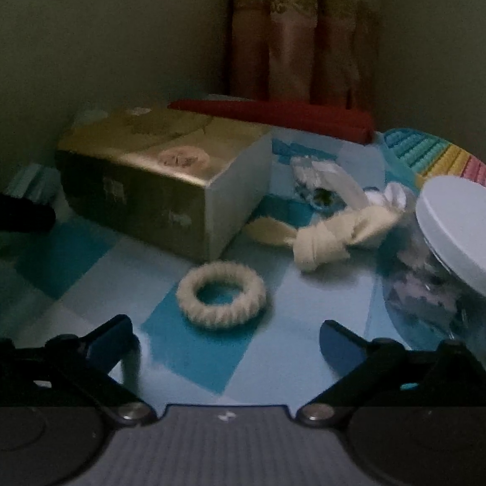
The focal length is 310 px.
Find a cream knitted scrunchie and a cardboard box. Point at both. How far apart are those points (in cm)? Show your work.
Cream knitted scrunchie: at (215, 317), depth ≈ 15.5 cm
Cardboard box: at (178, 180), depth ≈ 15.9 cm
Difference in the image plane ≈ 7.3 cm
Depth difference = 15.9 - 15.5 = 0.4 cm
Distance = √(difference in the image plane² + depth difference²) = √(7.3² + 0.4²) = 7.3 cm
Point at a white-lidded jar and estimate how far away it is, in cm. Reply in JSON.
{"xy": [471, 268], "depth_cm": 10.5}
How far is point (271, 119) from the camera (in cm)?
37.6
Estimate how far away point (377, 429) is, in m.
0.044
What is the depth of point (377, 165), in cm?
31.3
